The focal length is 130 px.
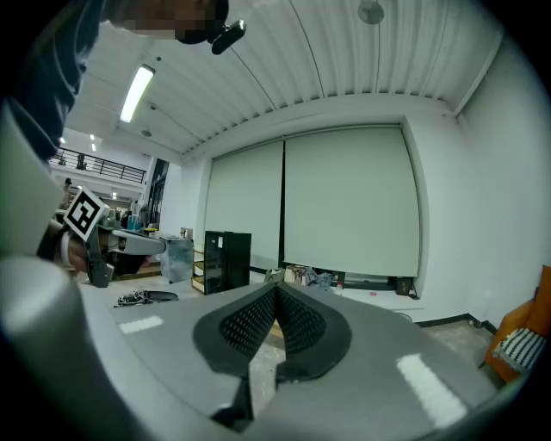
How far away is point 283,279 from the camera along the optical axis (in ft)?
5.017

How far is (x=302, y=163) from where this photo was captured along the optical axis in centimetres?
171.7

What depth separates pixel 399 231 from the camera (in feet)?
3.701

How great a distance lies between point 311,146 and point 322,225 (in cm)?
110.6

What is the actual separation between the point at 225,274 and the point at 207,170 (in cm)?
229.4

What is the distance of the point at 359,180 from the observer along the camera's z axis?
137.5 centimetres

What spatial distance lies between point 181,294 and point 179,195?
2.315m

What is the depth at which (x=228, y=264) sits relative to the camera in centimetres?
118.2

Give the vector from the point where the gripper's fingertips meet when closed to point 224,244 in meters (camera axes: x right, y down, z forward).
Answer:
(-0.510, 0.203, 1.071)

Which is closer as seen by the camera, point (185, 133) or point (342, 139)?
point (342, 139)

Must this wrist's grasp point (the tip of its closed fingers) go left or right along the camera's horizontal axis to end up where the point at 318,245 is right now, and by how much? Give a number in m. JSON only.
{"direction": "right", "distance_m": 0.512}

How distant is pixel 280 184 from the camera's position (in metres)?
1.824

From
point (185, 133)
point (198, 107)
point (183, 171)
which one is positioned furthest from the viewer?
point (183, 171)

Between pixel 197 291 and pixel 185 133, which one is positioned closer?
pixel 197 291

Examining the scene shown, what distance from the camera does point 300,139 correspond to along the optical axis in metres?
1.757

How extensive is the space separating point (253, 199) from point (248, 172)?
49.9 centimetres

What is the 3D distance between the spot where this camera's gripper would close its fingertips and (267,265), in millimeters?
1820

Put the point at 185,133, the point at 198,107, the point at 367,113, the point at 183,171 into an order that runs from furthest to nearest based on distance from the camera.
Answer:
the point at 183,171
the point at 185,133
the point at 198,107
the point at 367,113

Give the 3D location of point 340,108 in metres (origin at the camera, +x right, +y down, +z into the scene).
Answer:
(0.795, -1.398, 1.266)

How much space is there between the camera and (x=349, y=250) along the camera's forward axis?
1.378 m

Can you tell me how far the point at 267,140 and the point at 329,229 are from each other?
170.0cm

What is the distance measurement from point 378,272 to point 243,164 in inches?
100.16

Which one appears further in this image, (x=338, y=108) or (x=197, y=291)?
(x=197, y=291)

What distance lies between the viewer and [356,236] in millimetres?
1350

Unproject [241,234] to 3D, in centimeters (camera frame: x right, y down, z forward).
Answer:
(-39.6, 18.5, 136.1)

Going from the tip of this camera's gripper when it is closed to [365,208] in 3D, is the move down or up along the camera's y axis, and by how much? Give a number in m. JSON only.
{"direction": "up", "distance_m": 0.153}

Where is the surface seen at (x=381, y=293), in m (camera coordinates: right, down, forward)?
(1.210, 0.886, 1.145)
